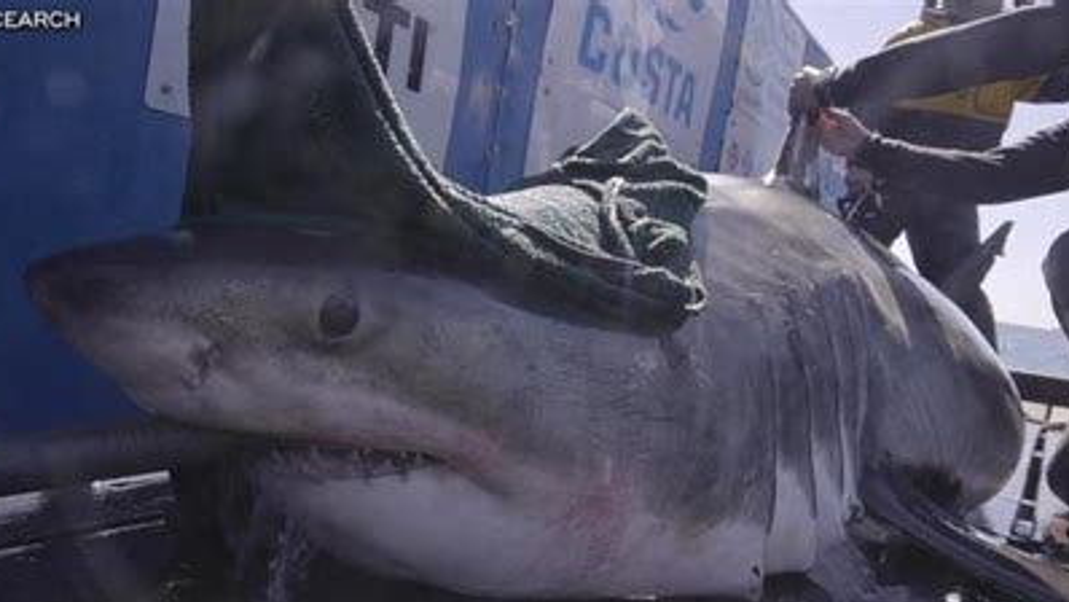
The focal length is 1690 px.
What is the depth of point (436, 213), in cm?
332.4
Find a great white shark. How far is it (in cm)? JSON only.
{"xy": [560, 401], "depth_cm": 344.1}
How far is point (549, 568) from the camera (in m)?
3.510
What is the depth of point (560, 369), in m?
3.457
